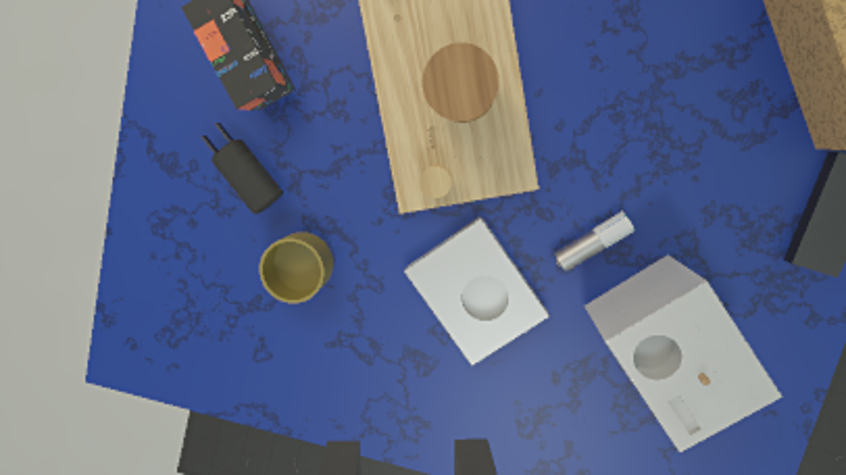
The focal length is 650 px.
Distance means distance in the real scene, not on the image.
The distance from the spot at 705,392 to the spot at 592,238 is 11 centimeters.
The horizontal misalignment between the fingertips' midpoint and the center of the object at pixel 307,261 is 11 centimeters.
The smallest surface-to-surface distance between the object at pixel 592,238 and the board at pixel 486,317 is 2 centimeters.
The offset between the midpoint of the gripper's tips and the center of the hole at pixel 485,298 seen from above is 5 centimeters.
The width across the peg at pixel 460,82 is 4 centimeters.
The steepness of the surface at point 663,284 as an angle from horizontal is 90 degrees.
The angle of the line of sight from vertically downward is 11 degrees.
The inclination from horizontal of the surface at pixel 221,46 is 0 degrees.
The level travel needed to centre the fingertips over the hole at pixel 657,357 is 13 centimeters.
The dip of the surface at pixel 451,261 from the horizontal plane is 0 degrees.
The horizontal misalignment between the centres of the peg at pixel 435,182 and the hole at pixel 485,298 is 8 centimeters.
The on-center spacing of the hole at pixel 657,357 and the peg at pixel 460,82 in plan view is 18 centimeters.
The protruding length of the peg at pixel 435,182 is 2 centimeters.
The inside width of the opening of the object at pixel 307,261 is 4 centimeters.
